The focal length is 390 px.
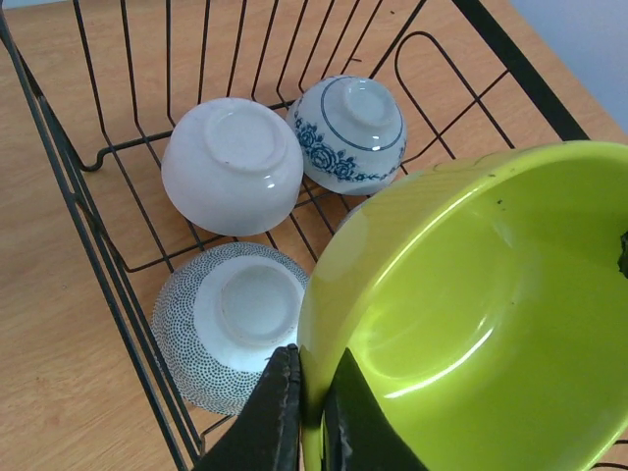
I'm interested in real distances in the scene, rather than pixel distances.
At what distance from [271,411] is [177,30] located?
0.418 m

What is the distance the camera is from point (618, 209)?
103 millimetres

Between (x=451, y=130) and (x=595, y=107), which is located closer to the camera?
(x=451, y=130)

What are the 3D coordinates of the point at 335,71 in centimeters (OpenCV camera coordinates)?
(2.7, -18.4, 43.6)

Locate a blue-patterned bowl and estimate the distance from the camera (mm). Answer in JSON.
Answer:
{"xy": [348, 132], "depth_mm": 310}

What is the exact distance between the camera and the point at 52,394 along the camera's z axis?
24.0cm

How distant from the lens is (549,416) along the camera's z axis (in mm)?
130

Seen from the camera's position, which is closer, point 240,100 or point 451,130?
point 240,100

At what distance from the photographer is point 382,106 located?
0.323m

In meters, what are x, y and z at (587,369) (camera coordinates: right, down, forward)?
(0.094, 0.046, 0.129)

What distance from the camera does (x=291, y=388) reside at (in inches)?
2.77

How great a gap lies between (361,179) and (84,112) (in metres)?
0.239

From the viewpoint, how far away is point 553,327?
0.449 feet

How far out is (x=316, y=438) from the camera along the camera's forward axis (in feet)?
0.249

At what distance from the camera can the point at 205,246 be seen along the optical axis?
306mm

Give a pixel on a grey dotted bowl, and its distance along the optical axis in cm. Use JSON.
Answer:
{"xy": [236, 325], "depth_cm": 21.4}

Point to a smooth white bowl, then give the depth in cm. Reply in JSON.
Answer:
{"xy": [233, 165], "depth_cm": 25.8}

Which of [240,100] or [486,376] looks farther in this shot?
[240,100]

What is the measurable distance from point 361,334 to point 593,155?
0.083m

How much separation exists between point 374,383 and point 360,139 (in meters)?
0.219
